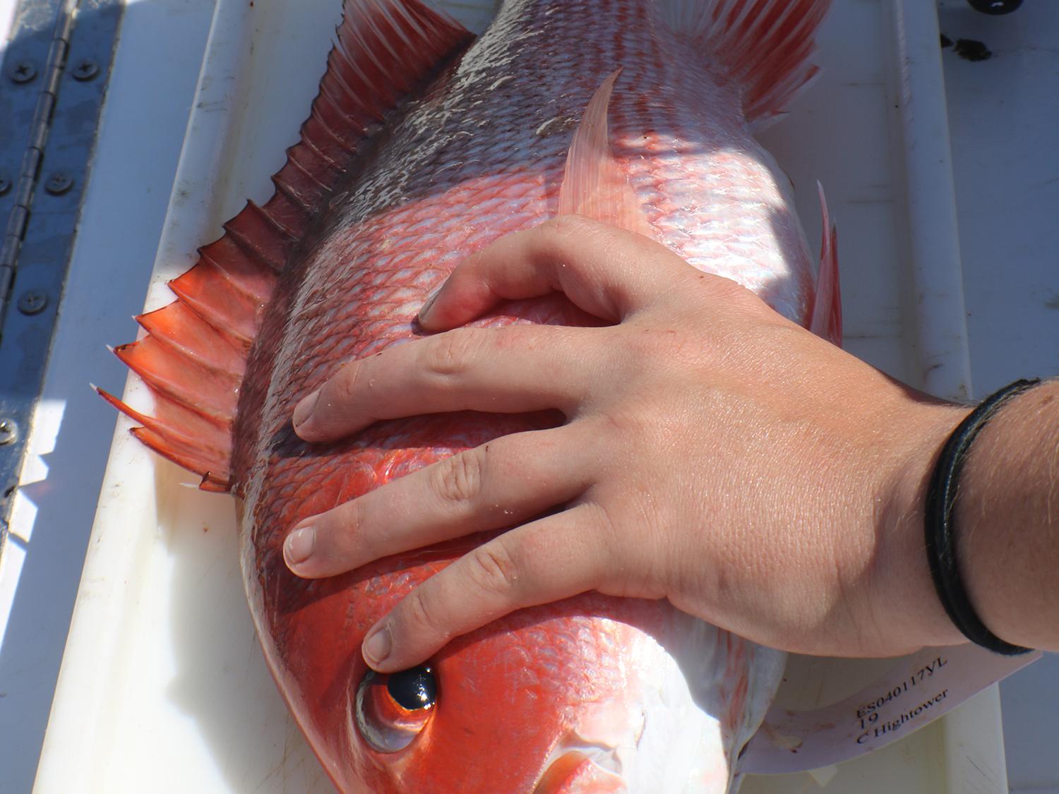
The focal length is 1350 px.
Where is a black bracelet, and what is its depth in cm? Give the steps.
Location: (944, 523)
Endpoints: (957, 627), (983, 400)
Apparent size = √((983 − 957)² + (627 − 400)²) = 228 px
Actual size ≈ 5.6 cm
Distance from the camera = focal length × actual size / apparent size = 1350 × 5.6 / 228 = 33.2 cm
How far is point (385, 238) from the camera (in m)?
0.484
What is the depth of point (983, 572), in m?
0.327
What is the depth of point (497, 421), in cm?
41.4
